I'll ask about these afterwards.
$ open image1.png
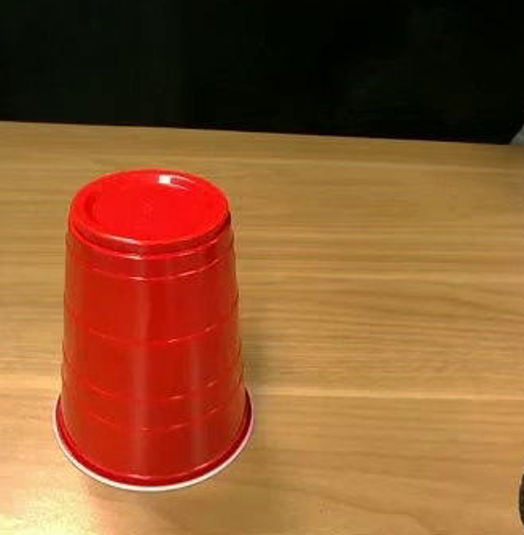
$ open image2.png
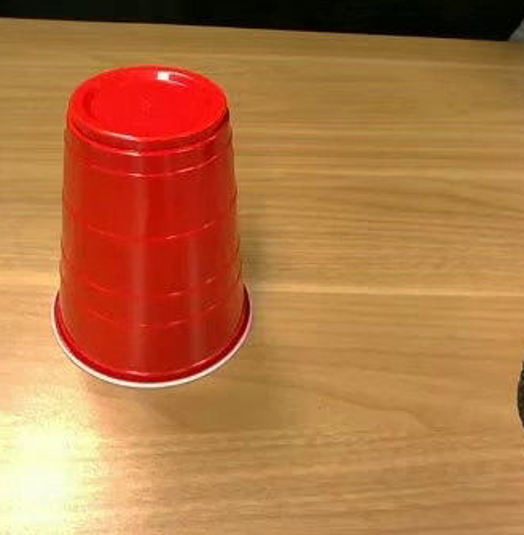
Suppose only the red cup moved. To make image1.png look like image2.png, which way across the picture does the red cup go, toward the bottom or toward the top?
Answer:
toward the top
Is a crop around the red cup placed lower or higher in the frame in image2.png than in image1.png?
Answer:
higher
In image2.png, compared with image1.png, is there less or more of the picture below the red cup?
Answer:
more
